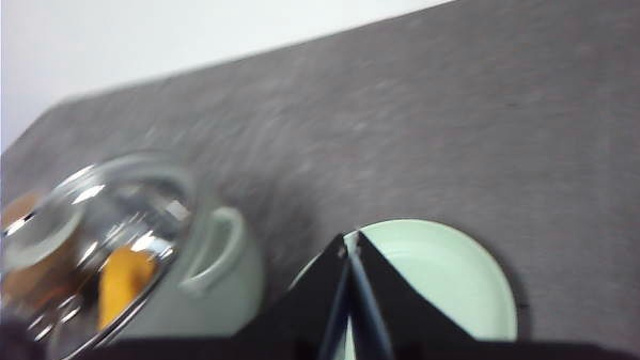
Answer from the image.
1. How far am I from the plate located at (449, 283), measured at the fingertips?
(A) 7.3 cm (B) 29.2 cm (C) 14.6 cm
B
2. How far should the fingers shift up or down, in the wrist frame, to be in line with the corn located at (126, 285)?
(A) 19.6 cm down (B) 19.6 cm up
A
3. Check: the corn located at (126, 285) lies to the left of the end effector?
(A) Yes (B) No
A
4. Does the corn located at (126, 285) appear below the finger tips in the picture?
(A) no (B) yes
B
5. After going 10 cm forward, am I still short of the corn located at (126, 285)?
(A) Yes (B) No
A
